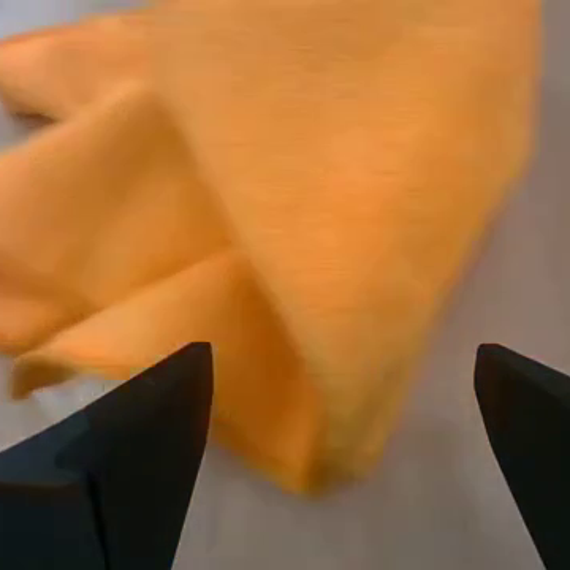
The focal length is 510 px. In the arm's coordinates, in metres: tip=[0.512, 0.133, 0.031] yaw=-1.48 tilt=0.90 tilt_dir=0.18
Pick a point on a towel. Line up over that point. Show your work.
Towel: at (246, 203)
Where the gripper would land: (358, 373)
Gap right in the image ≈ -0.023 m
Gap up in the image ≈ 0.035 m
Image right, in the arm's axes = (cos(yaw), sin(yaw)) = (cos(-1.48), sin(-1.48)) = (0.091, -0.996)
Image up, in the arm's axes = (-sin(yaw), cos(yaw)) = (0.996, 0.091)
Move = gap right · image right + gap up · image up = -0.023 · (0.091, -0.996) + 0.035 · (0.996, 0.091) = (0.033, 0.026) m
Target = tip + move = (0.512, 0.133) + (0.033, 0.026) = (0.545, 0.159) m
Length of the move = √(0.033² + 0.026²) = 0.042 m
Already lined up (within 0.02 m)? 0.042 ≥ 0.02, so no
